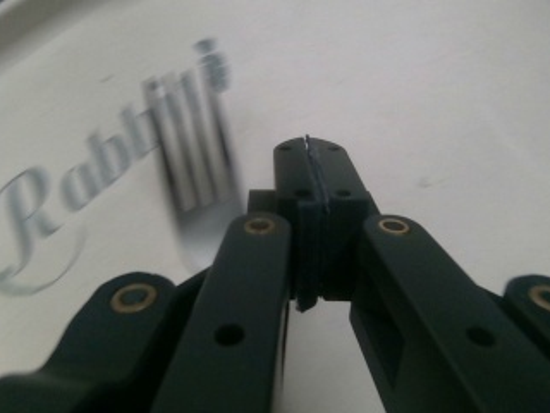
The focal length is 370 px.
**Question:** Which is farther from the spot the photo was taken from, pixel 373,236 or the fork at 193,164?
1) pixel 373,236
2) the fork at 193,164
**Answer:** 2

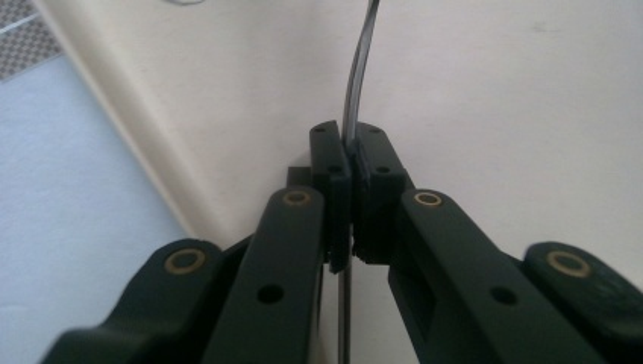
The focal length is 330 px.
**Question:** Which is farther from the spot the photo was taken from, the tray at 492,91 or pixel 307,202?
1) pixel 307,202
2) the tray at 492,91
**Answer:** 2

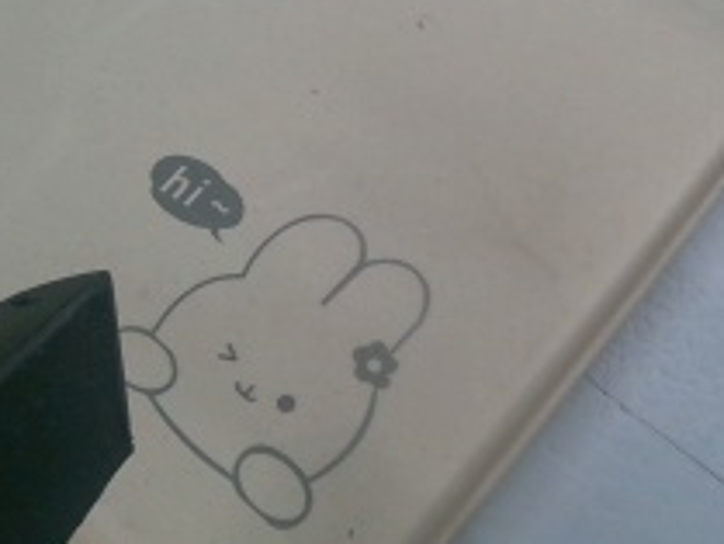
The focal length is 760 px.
**Question:** Which is farther from the spot the photo was taken from, pixel 181,185 or pixel 711,393?
1) pixel 711,393
2) pixel 181,185
**Answer:** 2

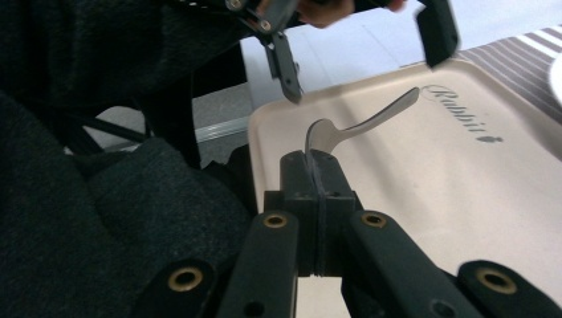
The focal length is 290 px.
**Question:** Which is farther from the spot the photo was taken from, pixel 508,134 or pixel 541,41?
1) pixel 541,41
2) pixel 508,134
**Answer:** 1

